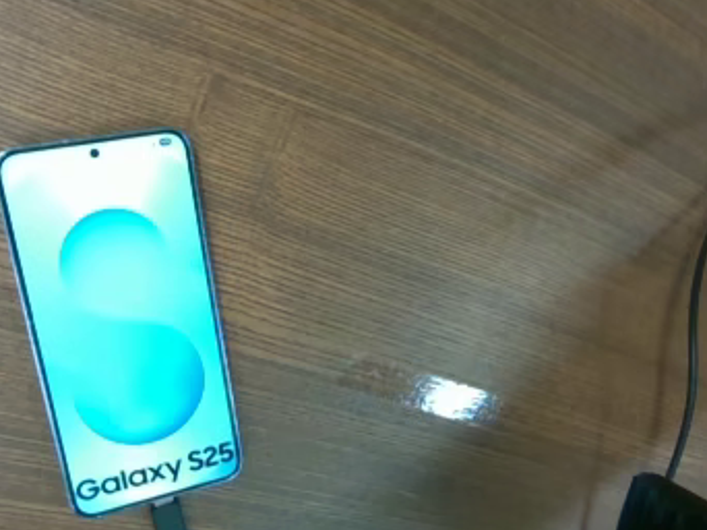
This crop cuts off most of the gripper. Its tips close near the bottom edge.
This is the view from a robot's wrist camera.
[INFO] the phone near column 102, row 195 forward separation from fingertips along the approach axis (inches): 6.4
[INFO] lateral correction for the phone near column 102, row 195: left
